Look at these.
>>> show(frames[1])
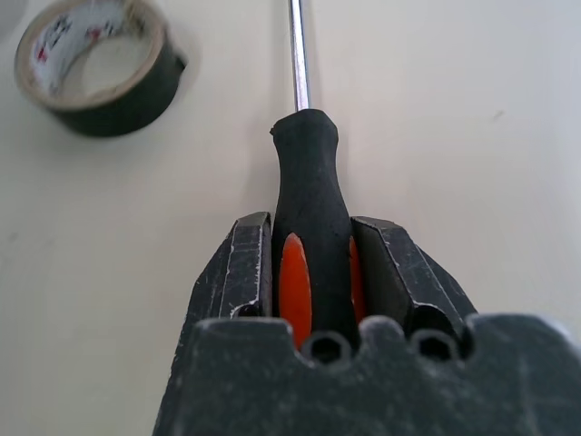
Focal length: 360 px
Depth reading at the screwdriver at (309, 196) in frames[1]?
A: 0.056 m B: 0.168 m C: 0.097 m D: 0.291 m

C: 0.097 m

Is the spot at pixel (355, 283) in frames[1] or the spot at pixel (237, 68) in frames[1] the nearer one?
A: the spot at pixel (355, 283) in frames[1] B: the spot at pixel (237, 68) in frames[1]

A: the spot at pixel (355, 283) in frames[1]

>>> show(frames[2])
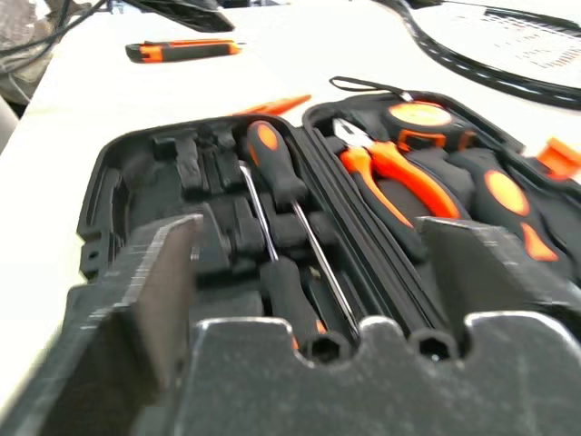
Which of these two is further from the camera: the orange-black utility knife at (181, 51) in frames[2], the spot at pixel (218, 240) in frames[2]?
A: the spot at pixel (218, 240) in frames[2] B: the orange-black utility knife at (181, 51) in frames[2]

B: the orange-black utility knife at (181, 51) in frames[2]

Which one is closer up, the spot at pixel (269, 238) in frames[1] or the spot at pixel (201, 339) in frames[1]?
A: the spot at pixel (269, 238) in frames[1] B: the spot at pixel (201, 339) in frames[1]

B: the spot at pixel (201, 339) in frames[1]

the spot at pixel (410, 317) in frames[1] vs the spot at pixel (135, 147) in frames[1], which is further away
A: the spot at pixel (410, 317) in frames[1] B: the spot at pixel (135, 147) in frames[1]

B: the spot at pixel (135, 147) in frames[1]

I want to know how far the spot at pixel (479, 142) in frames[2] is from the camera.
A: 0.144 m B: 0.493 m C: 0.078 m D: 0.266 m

D: 0.266 m

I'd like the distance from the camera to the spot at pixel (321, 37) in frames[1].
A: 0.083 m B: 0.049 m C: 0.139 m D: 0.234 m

C: 0.139 m

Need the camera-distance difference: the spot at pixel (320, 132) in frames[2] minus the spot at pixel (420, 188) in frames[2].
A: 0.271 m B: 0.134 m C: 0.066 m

C: 0.066 m

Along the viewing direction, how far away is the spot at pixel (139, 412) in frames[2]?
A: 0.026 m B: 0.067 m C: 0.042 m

B: 0.067 m

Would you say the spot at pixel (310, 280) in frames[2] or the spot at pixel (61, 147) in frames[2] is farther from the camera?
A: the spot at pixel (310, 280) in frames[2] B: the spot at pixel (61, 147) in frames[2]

B: the spot at pixel (61, 147) in frames[2]

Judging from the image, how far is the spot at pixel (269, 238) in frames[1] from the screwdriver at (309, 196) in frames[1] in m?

0.016 m.

